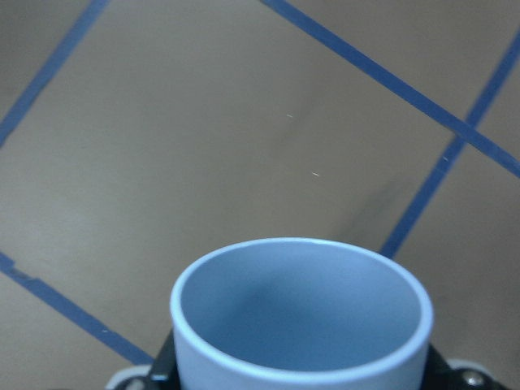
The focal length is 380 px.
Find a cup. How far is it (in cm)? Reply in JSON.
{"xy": [273, 313], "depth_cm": 15.6}
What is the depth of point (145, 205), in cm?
24.0
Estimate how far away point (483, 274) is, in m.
0.250
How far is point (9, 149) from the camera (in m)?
0.238
